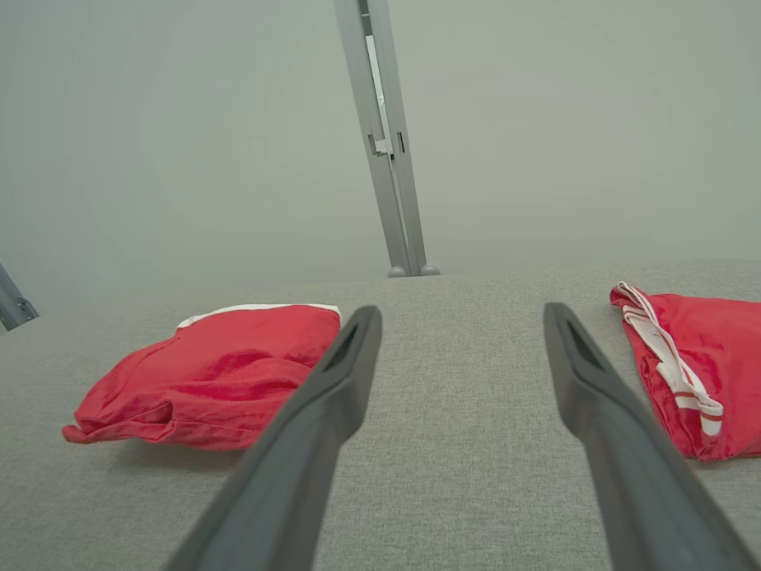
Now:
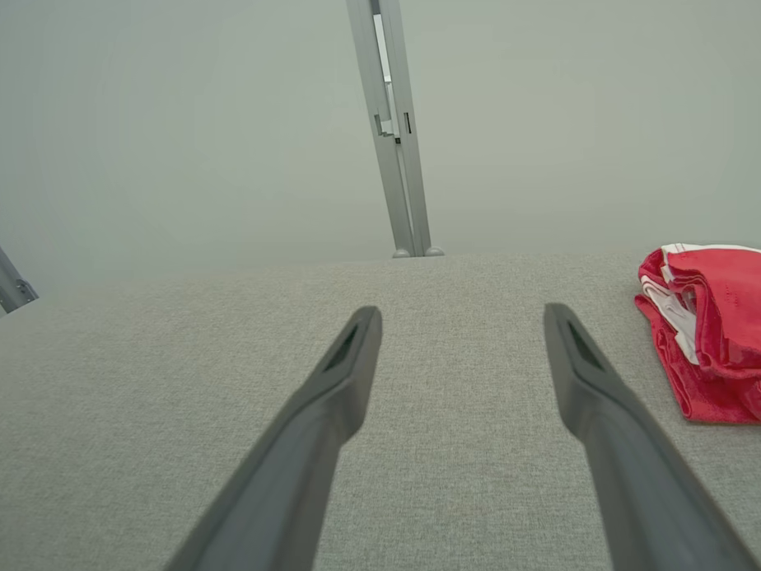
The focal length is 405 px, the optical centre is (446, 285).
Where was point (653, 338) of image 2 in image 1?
[637, 365]
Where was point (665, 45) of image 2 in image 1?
[656, 63]
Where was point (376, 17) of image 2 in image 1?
[369, 38]
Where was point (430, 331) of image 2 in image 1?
[413, 356]
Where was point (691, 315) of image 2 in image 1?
[672, 342]
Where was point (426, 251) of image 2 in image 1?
[421, 269]
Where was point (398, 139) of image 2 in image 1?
[392, 157]
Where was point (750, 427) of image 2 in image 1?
[736, 459]
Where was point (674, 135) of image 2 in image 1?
[667, 151]
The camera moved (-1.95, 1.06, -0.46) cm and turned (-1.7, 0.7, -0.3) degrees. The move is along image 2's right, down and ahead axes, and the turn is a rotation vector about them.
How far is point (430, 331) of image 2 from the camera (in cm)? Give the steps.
Match in image 1: (413, 356)
Lens distortion: small
Without the rotation = (413, 356) rotated by (1.7, -0.7, 0.3) degrees = (408, 344)
Parallax in x = 408 - 430 = -22 px
Pixels from centre = 408 - 446 = -38 px
Depth = (focal length * move right - pixels from centre * move ahead) / parallax = (405 * (-1.95) - (-38) * (-0.46)) / (-22) = (-789.75 - 17.48) / (-22) = -807.23 / (-22) = 36.7 cm
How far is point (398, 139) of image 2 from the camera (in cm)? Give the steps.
Match in image 1: (392, 157)
Lens distortion: small
Without the rotation = (392, 157) rotated by (1.7, -0.7, 0.3) degrees = (387, 143)
Parallax in x = 387 - 398 = -11 px
Pixels from centre = 387 - 446 = -59 px
Depth = (focal length * move right - pixels from centre * move ahead) / parallax = (405 * (-1.95) - (-59) * (-0.46)) / (-11) = (-789.75 - 27.14) / (-11) = -816.89 / (-11) = 74.3 cm
